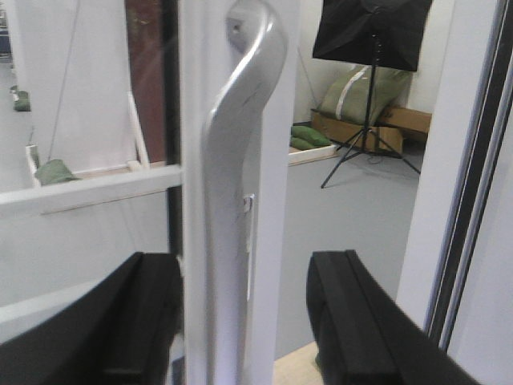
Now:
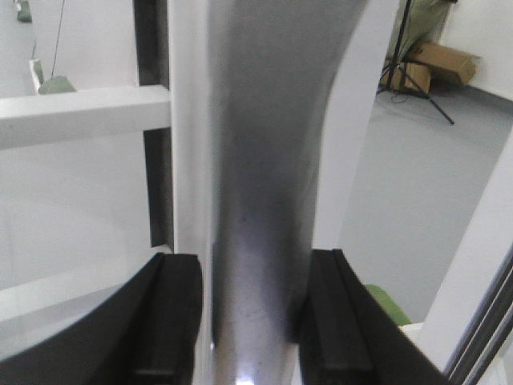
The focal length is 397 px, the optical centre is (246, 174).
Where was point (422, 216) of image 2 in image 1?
[404, 268]
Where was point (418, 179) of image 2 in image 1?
[397, 232]
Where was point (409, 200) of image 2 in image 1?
[390, 253]
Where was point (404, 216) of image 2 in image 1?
[386, 268]
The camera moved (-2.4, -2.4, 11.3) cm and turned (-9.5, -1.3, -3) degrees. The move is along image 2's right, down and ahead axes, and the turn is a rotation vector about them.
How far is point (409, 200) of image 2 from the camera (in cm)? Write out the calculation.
Same point in image 1: (390, 253)
Lens distortion: small
Corrected for the turn = (390, 253) rotated by (9.5, 1.3, 3) degrees = (395, 194)
Disparity in x = 395 − 409 = -14 px
Pixels from centre = 395 − 246 = 149 px
Depth = (focal length × move right − pixels from centre × move ahead) ÷ disparity = (397 × (-2.4) − 149 × 11.3) ÷ (-14) = (-952.8 − 1683.7) ÷ (-14) = -2636.5 ÷ (-14) = 188.3 cm
